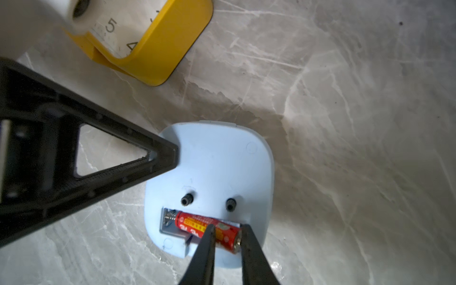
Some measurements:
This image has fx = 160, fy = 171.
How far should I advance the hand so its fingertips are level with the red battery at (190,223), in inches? Approx. 0.3 inches.
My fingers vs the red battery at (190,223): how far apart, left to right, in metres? Best guess: 0.024 metres left.
